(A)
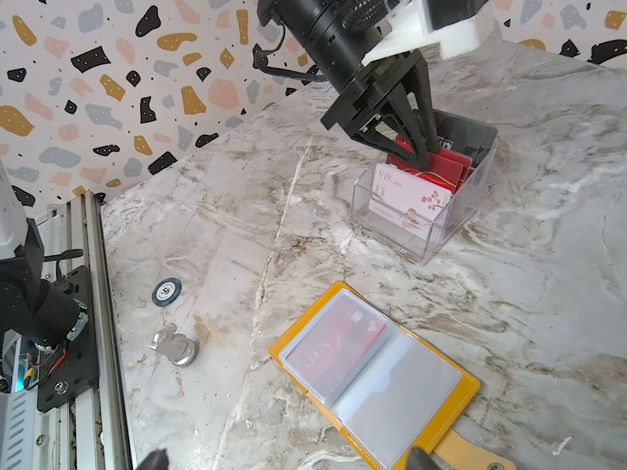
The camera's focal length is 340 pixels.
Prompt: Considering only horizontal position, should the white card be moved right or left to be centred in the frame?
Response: Left.

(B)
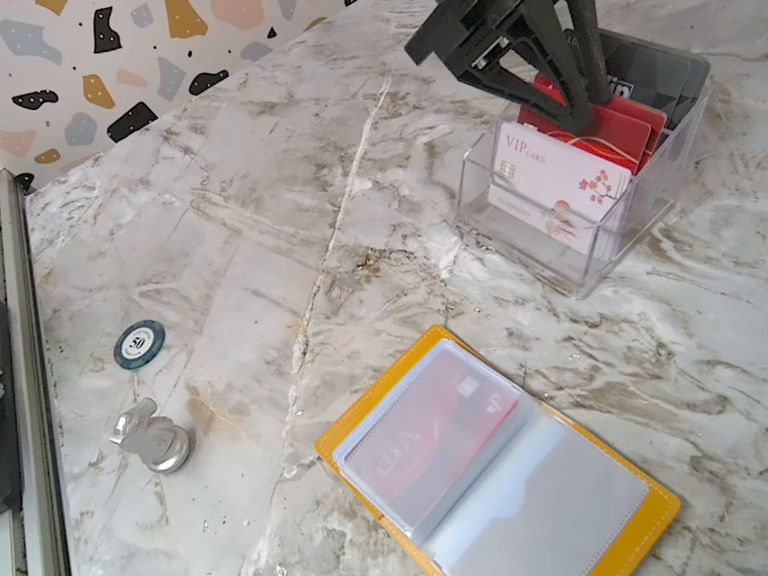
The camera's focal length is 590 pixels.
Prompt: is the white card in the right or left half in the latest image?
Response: Right.

